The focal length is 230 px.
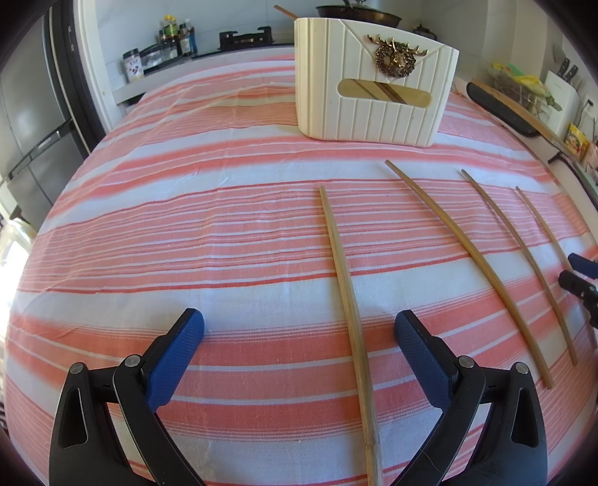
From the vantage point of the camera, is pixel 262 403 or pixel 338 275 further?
pixel 338 275

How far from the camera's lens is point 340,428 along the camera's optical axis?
0.260ft

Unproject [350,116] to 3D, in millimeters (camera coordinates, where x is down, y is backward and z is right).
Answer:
(-124, -190, 51)

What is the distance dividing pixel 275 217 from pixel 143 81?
2.250 feet

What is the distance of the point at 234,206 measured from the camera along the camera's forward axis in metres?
0.16

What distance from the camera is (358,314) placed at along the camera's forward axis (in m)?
0.11

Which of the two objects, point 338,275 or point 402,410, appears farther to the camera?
point 338,275

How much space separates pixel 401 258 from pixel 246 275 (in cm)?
9.4

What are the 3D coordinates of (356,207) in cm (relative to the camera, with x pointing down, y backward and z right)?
(-2.8, -15.7, 4.2)

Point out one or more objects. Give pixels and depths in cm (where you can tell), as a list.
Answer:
- striped bench [186,232]: 14.6 cm
- knife block [561,95]
- white bin [373,93]: 16.9 cm

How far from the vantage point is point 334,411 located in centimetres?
8.4

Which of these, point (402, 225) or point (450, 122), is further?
point (450, 122)

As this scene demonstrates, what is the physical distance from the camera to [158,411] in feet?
0.26

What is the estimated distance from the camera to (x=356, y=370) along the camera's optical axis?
96 millimetres

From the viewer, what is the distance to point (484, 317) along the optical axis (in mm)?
104

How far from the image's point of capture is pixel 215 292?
0.395 ft

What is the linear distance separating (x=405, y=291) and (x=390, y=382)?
0.05 meters

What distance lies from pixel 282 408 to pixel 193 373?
0.05 metres
